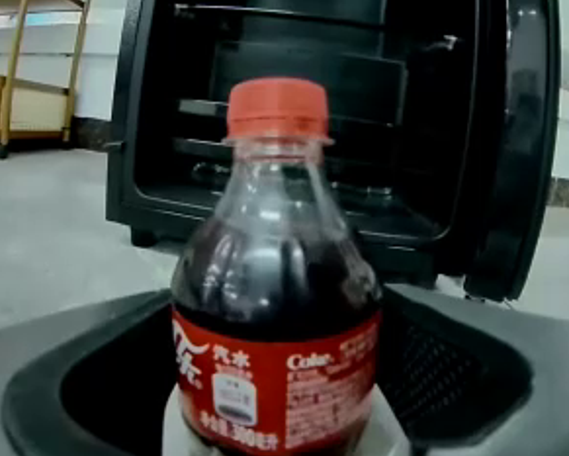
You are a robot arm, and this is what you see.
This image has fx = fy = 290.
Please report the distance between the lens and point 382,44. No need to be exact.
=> 19 in
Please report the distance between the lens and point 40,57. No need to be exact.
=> 27 in
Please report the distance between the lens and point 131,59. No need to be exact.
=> 9 in
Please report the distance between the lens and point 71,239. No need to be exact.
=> 12 in
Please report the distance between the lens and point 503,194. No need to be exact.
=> 9 in
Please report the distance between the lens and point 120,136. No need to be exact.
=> 11 in
